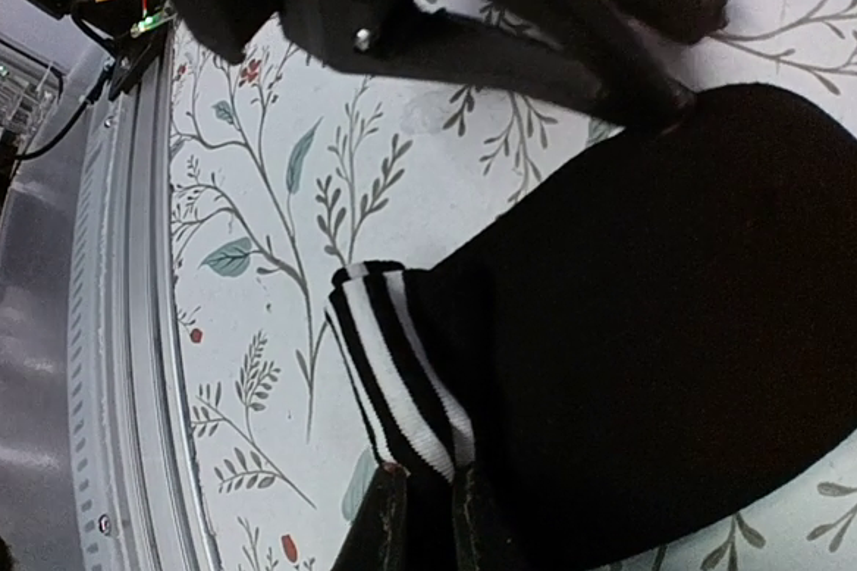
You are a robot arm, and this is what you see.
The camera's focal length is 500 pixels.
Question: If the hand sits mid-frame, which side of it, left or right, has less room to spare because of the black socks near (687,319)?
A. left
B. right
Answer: B

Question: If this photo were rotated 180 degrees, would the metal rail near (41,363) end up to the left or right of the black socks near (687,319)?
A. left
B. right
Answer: B

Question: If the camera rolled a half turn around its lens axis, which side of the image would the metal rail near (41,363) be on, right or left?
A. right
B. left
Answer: A

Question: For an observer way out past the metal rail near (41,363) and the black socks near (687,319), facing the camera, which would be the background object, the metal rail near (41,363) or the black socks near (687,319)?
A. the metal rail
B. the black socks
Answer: B

